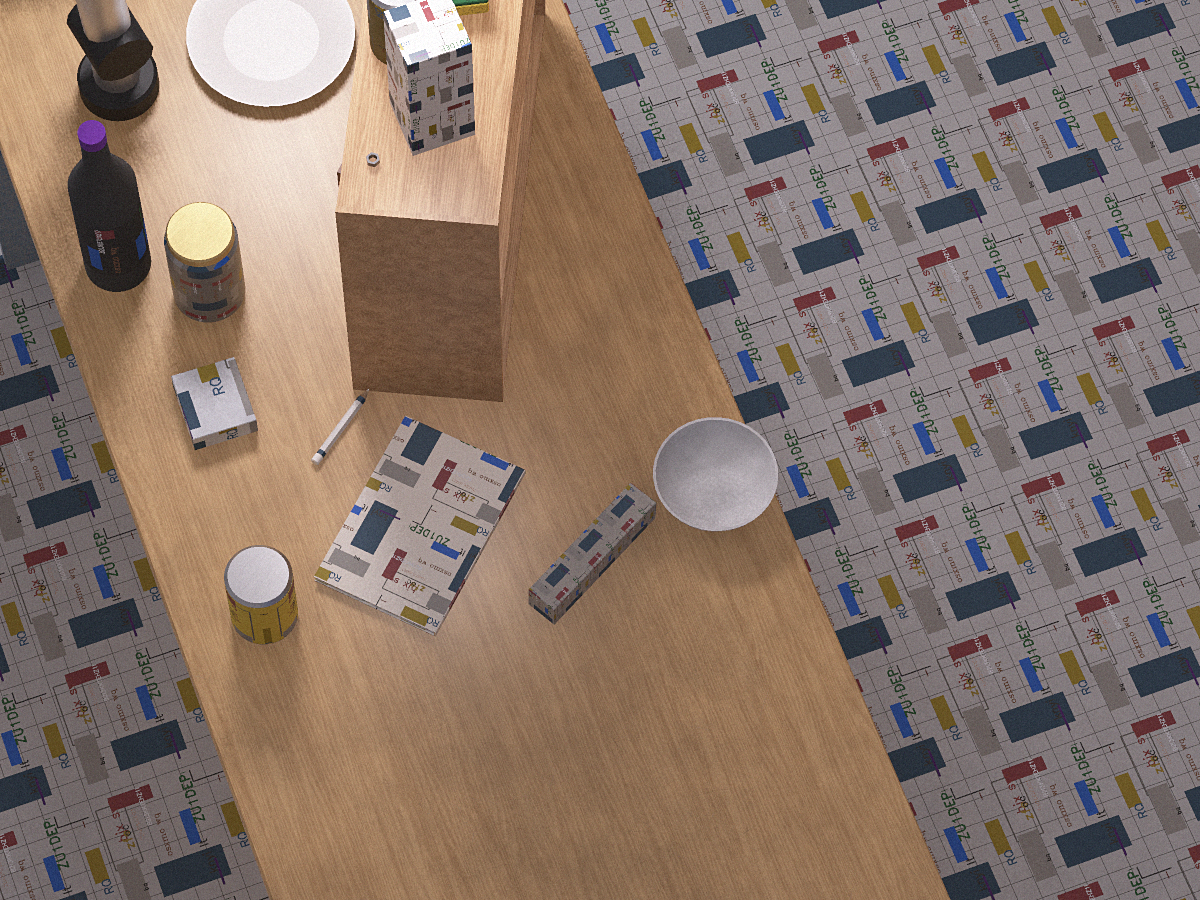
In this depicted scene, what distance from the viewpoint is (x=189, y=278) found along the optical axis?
4.643m

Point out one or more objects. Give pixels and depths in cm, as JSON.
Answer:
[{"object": "plate", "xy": [270, 47], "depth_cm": 489.3}, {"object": "box", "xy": [429, 73], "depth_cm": 422.2}]

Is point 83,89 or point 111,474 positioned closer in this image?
point 83,89

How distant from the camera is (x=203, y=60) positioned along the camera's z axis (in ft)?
15.985

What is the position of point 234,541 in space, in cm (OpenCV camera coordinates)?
(-40.5, 10.1, 462.8)

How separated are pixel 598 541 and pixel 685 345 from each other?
28.3 cm

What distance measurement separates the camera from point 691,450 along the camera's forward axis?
4.663 metres

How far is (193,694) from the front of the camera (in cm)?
529.8

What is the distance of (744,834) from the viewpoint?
448.8 cm

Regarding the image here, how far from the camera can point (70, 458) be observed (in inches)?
214.03

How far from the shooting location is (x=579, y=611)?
4.596 m

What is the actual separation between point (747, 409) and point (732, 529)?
89.3 cm

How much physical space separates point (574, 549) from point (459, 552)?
0.131 metres

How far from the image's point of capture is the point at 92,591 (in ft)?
17.574

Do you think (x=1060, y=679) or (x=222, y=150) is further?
(x=1060, y=679)

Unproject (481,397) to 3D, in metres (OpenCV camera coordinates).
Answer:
(-0.133, -0.059, 4.698)

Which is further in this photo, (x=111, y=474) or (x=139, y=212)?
(x=111, y=474)

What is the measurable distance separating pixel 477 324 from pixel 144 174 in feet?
1.708
